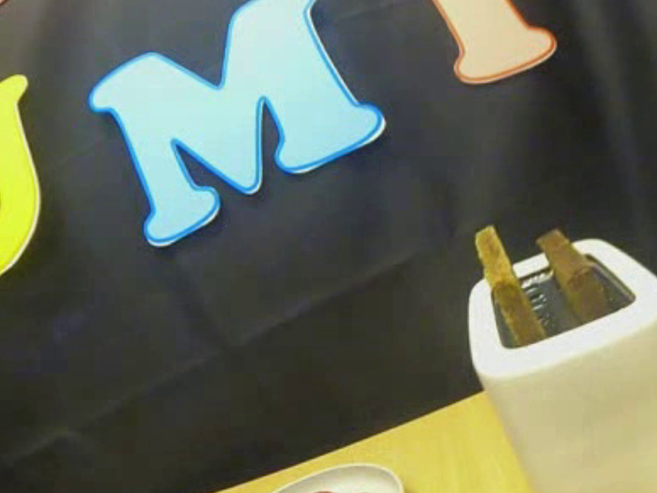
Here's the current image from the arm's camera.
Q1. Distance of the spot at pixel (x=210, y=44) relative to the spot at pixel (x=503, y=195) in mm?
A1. Approx. 468 millimeters.

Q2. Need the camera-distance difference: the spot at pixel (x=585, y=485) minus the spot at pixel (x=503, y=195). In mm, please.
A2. Approx. -418 millimeters.

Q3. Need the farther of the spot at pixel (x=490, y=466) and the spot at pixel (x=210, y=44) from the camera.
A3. The spot at pixel (x=210, y=44).

